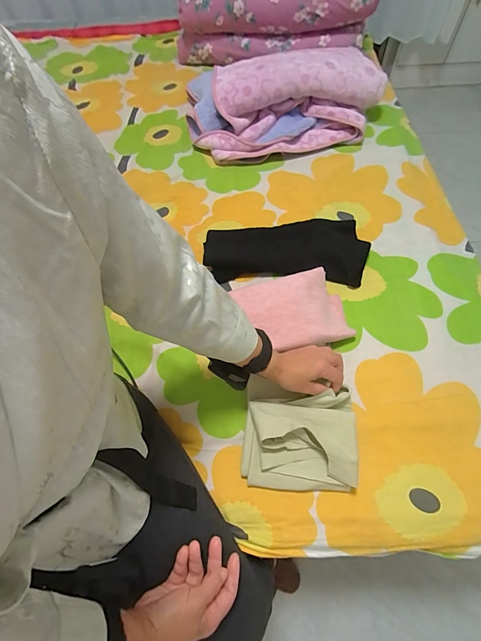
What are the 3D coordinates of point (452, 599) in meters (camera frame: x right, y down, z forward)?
(0.560, 0.738, 0.886)

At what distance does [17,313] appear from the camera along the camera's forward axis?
195 mm

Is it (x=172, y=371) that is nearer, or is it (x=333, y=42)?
(x=172, y=371)

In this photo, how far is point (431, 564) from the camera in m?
0.916

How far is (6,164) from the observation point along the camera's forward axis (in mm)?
171

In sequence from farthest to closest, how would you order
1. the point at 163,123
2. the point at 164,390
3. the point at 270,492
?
the point at 163,123 > the point at 164,390 > the point at 270,492

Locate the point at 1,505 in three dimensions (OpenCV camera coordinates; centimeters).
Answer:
(-15.7, 12.2, 21.9)

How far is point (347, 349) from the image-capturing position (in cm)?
64.7

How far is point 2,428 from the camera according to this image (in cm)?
20.9

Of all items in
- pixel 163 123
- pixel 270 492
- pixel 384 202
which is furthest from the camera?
pixel 163 123

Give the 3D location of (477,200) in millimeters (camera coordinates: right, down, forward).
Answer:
(1118, -566, 1576)

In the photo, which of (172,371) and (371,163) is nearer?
(172,371)

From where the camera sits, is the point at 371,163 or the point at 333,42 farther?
the point at 333,42

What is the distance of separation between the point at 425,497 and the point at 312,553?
0.656 ft

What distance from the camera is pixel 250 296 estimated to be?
2.096 ft

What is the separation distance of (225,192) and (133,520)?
76.6cm

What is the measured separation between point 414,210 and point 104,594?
3.061 feet

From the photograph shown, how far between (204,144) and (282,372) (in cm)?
76.4

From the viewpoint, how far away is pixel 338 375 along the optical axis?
546 millimetres

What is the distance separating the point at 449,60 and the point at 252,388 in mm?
2361

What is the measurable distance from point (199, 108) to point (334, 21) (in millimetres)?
553

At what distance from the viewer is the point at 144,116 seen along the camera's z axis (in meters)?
1.128

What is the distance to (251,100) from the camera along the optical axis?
91.3 cm
